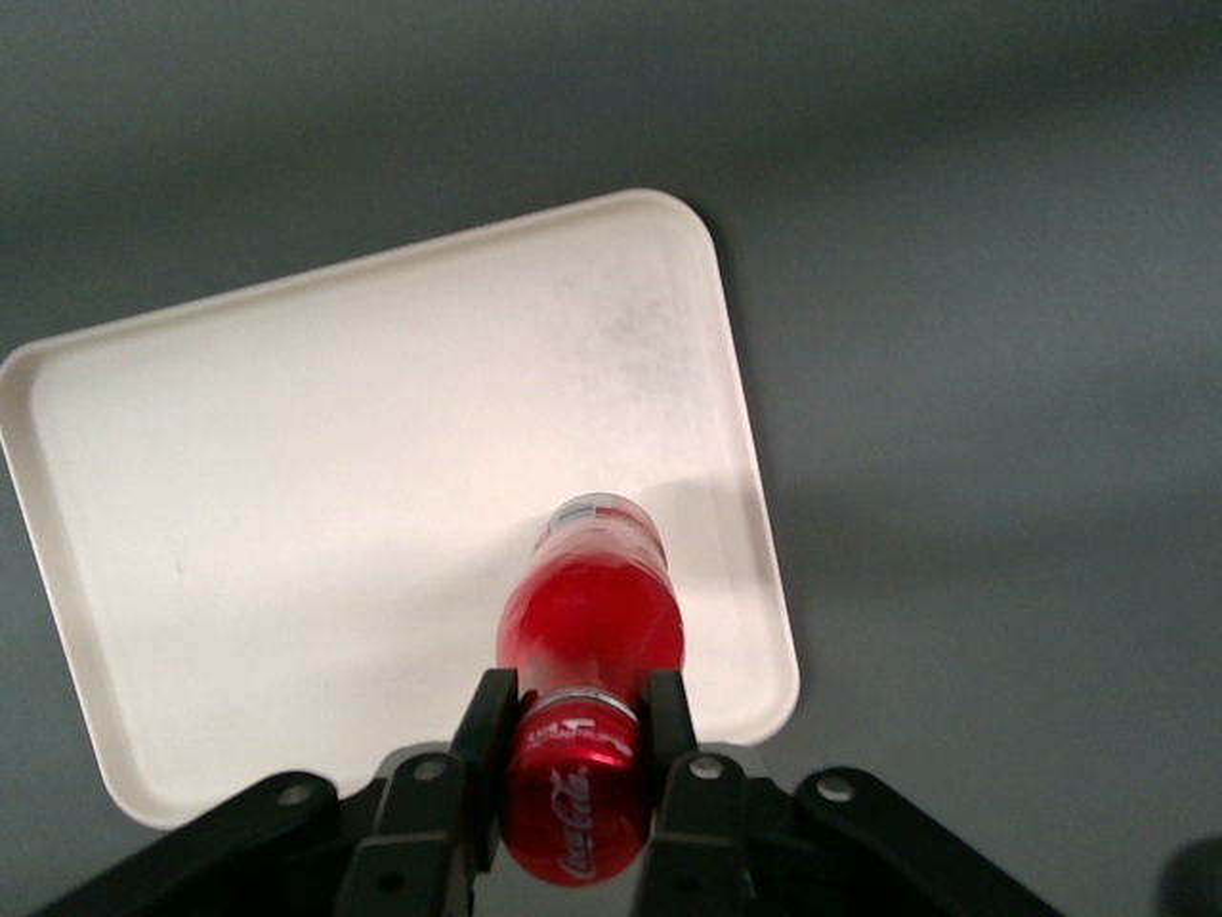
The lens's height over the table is 34.6 centimeters.
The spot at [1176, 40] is 0.0 centimeters above the table.
